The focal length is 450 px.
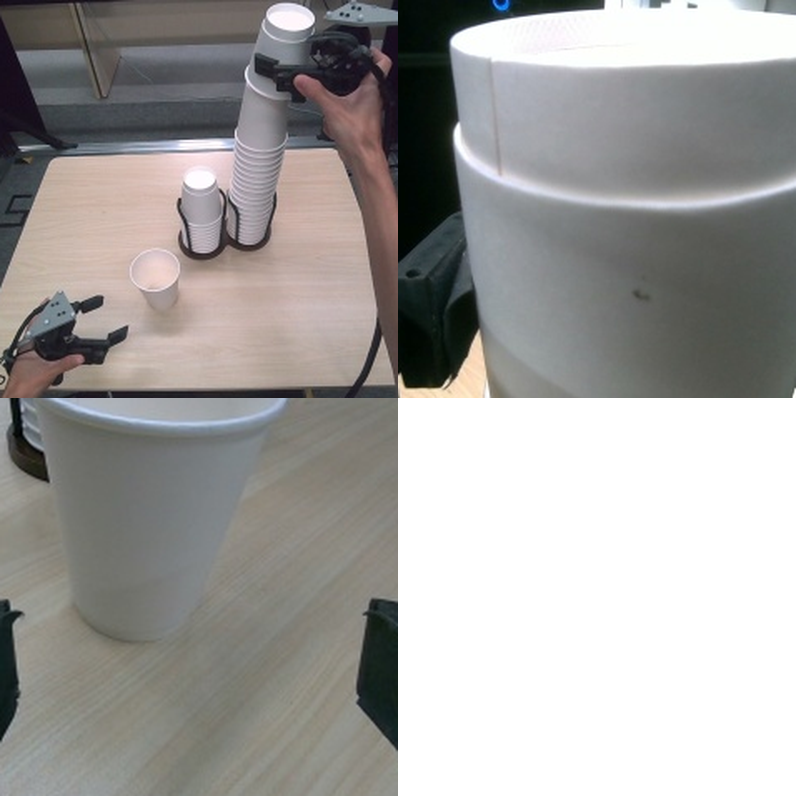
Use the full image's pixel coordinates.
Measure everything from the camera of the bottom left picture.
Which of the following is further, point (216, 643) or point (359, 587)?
point (359, 587)

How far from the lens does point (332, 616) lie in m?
0.24

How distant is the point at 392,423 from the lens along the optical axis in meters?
0.43

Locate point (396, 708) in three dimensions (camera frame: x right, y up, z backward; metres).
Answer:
(0.037, -0.021, -0.089)

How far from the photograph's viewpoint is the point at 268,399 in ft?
0.52

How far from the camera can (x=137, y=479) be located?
13.4 centimetres

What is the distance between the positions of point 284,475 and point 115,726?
0.760 ft

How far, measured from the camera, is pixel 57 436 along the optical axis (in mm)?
132

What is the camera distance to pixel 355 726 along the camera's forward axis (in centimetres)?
19.3

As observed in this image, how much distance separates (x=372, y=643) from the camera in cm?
9.6

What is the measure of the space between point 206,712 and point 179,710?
1.1cm

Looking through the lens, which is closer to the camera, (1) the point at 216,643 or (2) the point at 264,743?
(2) the point at 264,743

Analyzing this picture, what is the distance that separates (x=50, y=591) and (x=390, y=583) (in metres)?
0.19

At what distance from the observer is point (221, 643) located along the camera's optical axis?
211 millimetres

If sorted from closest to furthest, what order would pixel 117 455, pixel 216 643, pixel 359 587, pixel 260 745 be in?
pixel 117 455 < pixel 260 745 < pixel 216 643 < pixel 359 587

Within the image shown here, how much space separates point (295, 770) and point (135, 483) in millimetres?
120

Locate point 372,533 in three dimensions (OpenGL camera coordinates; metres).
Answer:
(0.108, 0.040, -0.296)

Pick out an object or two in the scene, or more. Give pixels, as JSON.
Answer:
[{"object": "black wire holder", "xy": [17, 413]}]
